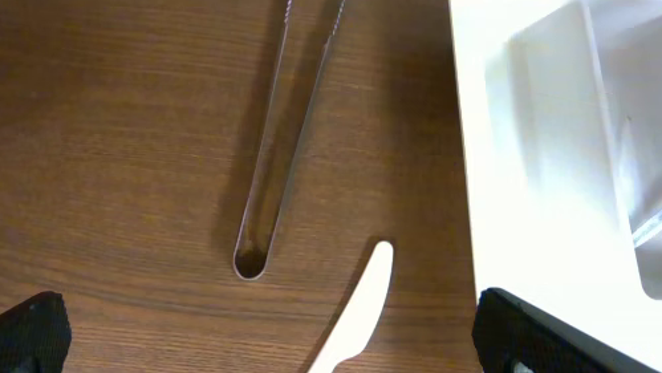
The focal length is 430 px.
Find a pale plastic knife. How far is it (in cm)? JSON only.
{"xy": [350, 333], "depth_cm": 27.4}
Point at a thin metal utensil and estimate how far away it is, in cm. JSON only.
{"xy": [251, 258], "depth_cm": 28.6}
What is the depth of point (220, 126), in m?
0.309
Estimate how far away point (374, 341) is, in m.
0.275
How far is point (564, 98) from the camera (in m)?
0.289
